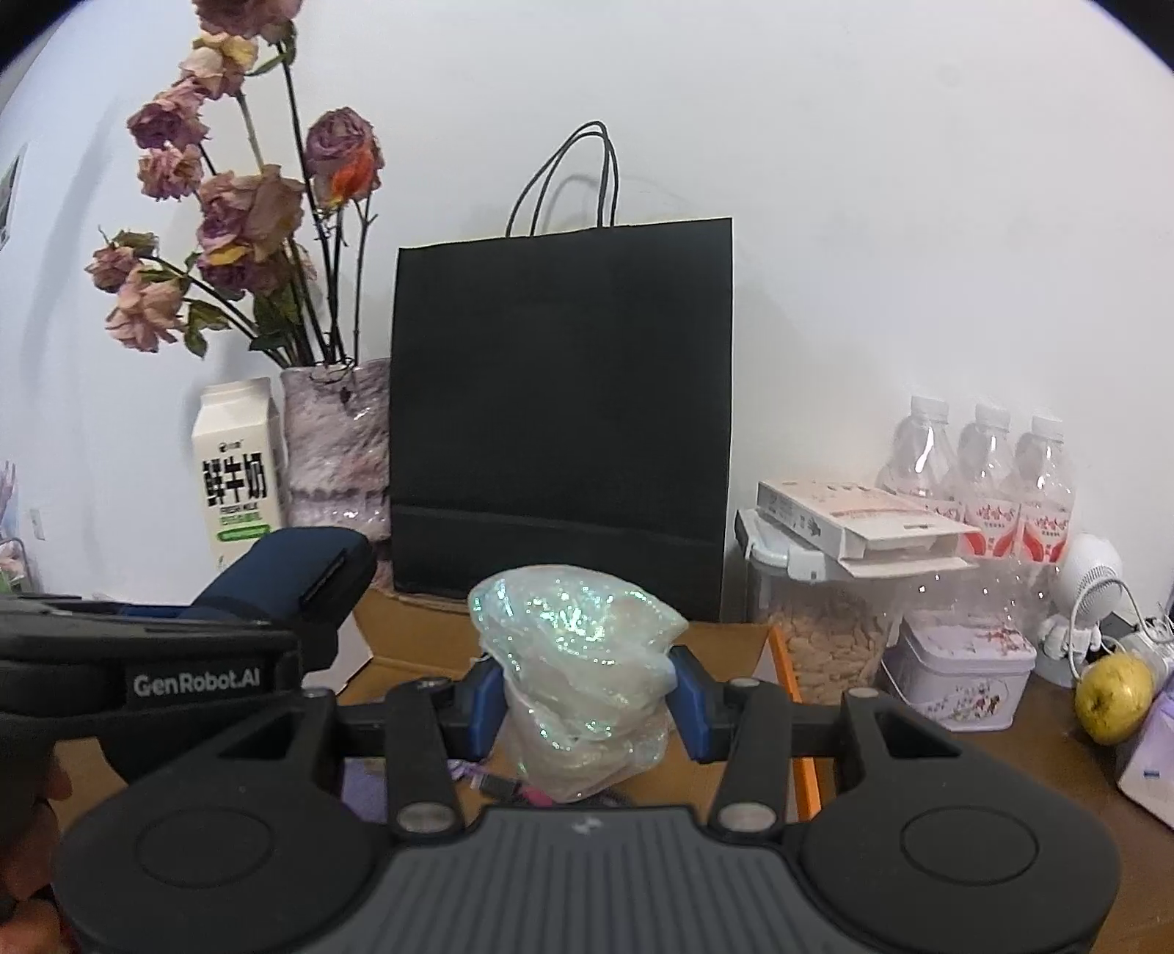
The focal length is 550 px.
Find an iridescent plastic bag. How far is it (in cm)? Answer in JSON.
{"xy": [580, 643], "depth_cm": 12.0}
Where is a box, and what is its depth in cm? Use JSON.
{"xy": [874, 531], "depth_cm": 27.9}
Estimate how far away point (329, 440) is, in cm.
38.7
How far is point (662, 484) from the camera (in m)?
0.338
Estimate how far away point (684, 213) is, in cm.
38.8
